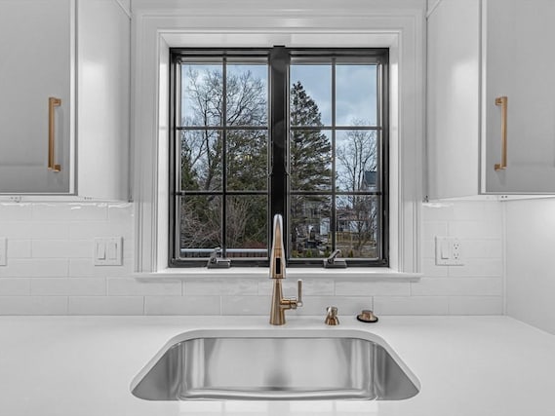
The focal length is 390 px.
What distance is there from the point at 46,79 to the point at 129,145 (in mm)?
465

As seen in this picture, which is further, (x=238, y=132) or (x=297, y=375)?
(x=238, y=132)

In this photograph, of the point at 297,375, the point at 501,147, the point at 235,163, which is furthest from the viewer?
the point at 235,163

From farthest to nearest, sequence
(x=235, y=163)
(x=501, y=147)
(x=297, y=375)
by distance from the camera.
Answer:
(x=235, y=163)
(x=297, y=375)
(x=501, y=147)

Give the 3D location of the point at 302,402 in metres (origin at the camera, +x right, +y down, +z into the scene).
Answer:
(0.06, 0.45, 0.89)

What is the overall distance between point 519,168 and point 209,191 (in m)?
1.24

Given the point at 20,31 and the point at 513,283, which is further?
the point at 513,283

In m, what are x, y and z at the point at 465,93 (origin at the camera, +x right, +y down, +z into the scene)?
(0.61, -0.37, 1.25)

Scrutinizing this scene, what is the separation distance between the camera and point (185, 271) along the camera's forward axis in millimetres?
1687

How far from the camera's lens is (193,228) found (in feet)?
6.01

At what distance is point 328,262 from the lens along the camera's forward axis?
5.77ft

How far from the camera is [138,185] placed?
64.0 inches

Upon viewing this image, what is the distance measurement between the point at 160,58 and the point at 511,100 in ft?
4.41

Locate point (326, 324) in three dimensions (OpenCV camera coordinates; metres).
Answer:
(0.19, 0.45, 1.48)

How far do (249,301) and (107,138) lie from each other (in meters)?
0.85

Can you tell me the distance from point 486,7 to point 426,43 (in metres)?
0.49

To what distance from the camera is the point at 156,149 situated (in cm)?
164

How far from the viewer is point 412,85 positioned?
5.36 feet

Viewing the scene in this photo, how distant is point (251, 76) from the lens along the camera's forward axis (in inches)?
73.2

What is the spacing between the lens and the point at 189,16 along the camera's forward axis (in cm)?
164

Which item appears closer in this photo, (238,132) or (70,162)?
(70,162)

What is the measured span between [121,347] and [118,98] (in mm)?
941

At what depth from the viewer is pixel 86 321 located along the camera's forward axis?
5.03 feet
